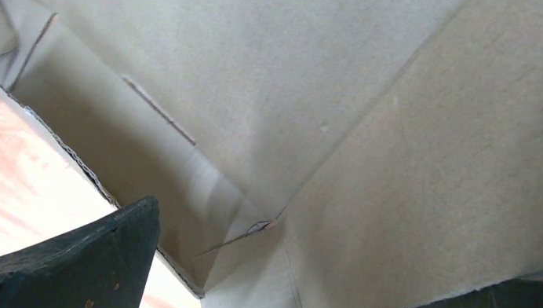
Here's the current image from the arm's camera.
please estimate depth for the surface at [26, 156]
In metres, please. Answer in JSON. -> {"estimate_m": 0.209}
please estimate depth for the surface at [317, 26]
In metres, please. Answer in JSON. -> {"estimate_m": 0.180}
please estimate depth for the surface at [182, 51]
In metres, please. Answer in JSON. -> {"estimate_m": 0.194}
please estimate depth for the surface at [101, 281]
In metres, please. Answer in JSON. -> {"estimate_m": 0.099}
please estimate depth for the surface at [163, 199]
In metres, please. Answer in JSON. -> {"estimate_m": 0.194}
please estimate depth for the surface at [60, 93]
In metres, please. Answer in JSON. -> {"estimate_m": 0.204}
